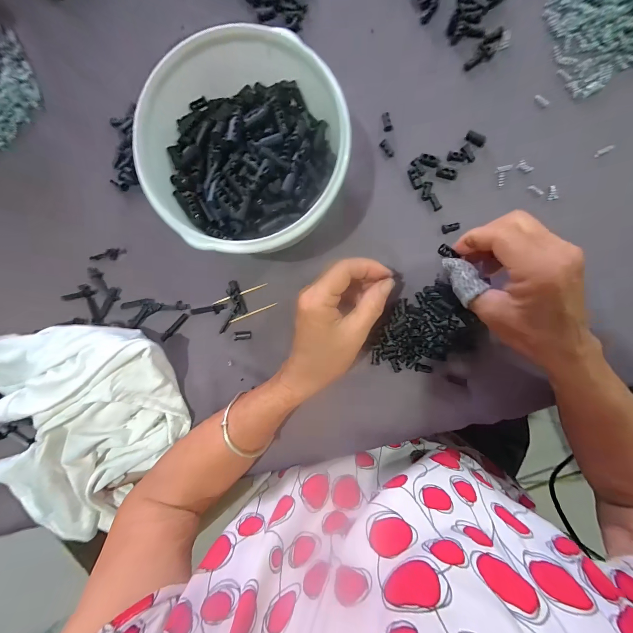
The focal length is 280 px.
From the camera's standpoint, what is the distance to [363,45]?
0.268 meters

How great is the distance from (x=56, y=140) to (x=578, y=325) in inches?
19.86

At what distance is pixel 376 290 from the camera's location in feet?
0.737

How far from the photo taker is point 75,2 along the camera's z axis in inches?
11.07

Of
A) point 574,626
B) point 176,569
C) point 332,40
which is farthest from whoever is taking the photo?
point 332,40

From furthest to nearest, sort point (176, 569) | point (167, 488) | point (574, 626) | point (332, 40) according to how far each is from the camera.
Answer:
1. point (332, 40)
2. point (167, 488)
3. point (176, 569)
4. point (574, 626)

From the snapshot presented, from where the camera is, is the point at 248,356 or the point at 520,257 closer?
the point at 520,257

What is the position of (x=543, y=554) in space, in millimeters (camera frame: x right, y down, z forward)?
(161, 169, 197)

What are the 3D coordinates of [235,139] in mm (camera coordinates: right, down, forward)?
(-62, -136, 213)

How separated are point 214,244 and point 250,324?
0.332ft

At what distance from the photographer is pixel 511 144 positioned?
26.3 cm

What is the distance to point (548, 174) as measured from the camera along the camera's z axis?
0.265 m

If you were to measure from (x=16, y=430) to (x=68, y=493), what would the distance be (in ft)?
0.332

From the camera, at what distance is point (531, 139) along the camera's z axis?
263mm

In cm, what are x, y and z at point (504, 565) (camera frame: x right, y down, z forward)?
(12.4, 16.4, 18.2)

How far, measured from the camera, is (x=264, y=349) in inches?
11.32

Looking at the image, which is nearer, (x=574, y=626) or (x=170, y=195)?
(x=574, y=626)

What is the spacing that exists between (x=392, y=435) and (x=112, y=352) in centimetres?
28.1

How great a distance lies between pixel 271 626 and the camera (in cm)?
16.2

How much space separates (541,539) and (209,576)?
0.248 metres

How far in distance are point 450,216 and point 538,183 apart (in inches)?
3.37

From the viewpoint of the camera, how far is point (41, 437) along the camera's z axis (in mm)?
261

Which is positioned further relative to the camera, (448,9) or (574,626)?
(448,9)
